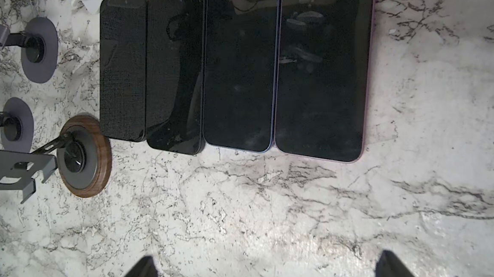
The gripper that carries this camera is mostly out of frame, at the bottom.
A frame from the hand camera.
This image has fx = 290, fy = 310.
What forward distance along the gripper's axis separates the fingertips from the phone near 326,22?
Around 16.0 centimeters.
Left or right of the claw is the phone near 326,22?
Right.
